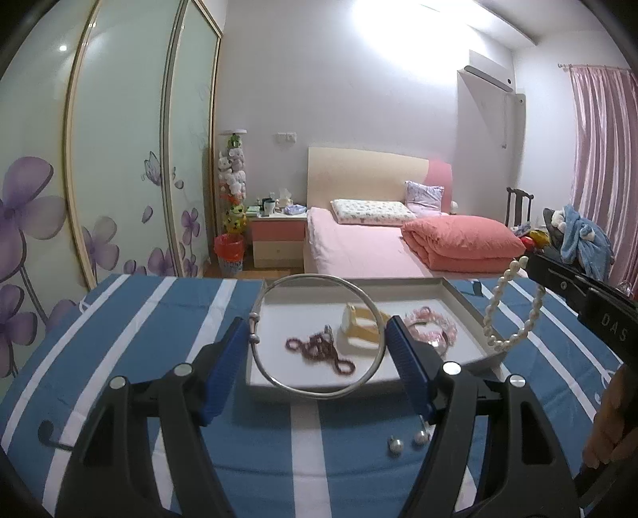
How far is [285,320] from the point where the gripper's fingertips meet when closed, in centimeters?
22.4

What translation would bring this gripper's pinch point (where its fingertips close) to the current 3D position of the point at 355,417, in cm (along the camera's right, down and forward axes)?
(3.7, 12.1, 7.4)

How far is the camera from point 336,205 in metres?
1.994

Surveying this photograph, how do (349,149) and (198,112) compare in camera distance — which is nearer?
(198,112)

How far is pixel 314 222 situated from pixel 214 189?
3.233 ft

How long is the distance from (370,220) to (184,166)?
4.711ft

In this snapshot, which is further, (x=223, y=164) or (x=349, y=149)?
(x=349, y=149)

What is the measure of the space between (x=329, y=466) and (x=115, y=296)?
45.7 centimetres

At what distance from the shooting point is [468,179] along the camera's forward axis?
2.260 meters

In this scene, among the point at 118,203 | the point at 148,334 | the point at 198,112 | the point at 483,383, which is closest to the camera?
the point at 483,383

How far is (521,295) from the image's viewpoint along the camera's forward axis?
0.420 m

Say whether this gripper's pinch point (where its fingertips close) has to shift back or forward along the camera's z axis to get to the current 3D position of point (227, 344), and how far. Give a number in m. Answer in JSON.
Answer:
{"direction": "back", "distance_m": 0.040}

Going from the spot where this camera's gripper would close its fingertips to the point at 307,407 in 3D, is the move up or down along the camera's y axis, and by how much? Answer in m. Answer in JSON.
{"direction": "down", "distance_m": 0.114}

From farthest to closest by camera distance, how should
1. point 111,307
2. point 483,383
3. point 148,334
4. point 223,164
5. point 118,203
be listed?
point 223,164
point 118,203
point 111,307
point 148,334
point 483,383

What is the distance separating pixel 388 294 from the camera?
1.332 feet

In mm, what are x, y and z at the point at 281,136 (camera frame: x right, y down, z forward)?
(-324, -1105, 1979)

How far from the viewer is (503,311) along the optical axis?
1.197 feet

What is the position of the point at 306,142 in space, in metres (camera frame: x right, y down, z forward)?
(-0.104, -1.052, 2.024)

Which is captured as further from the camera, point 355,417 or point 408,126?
point 408,126

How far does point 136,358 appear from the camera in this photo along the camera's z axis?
23.6 centimetres

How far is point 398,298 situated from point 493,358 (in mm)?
200

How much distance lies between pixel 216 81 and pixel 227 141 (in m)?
0.653

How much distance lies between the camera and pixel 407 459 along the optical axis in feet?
0.511

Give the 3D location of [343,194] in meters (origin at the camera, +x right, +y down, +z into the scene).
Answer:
(0.235, -0.594, 2.163)

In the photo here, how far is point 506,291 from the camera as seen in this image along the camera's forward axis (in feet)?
1.431

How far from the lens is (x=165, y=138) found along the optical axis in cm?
110.8

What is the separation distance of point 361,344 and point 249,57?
2479mm
